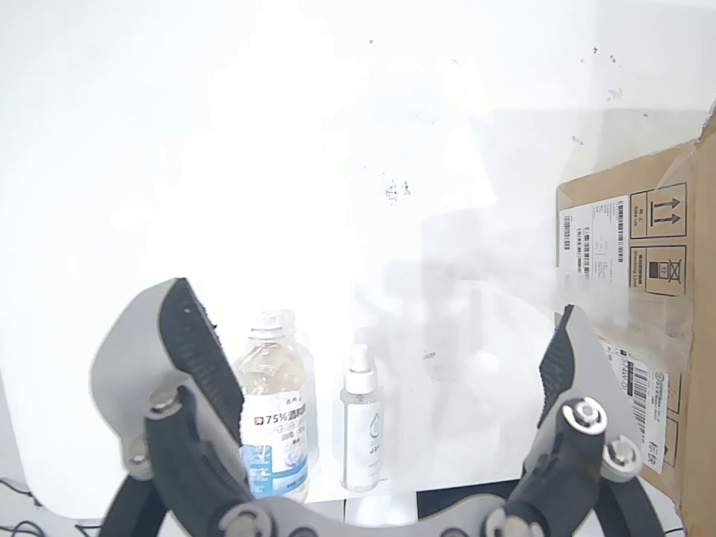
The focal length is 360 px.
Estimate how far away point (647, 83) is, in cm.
35.5
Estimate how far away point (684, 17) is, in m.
0.351
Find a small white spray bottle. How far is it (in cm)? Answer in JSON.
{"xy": [361, 418], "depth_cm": 33.2}
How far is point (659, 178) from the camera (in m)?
0.223
